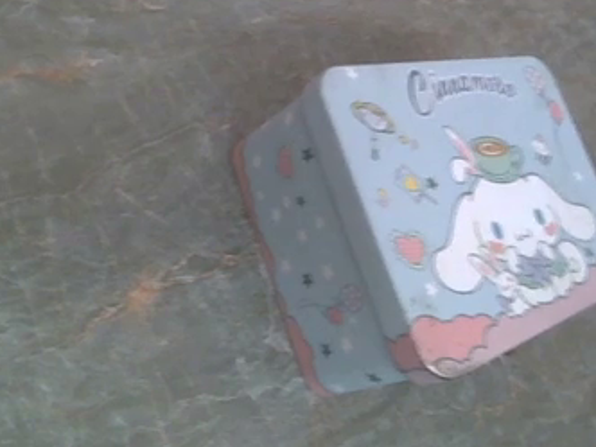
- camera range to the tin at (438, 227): 0.288 metres.
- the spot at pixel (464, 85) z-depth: 0.330 metres.
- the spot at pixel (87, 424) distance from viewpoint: 0.259 metres.
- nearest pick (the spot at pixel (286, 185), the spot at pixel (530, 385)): The spot at pixel (286, 185).
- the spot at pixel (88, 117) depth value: 0.296 metres.
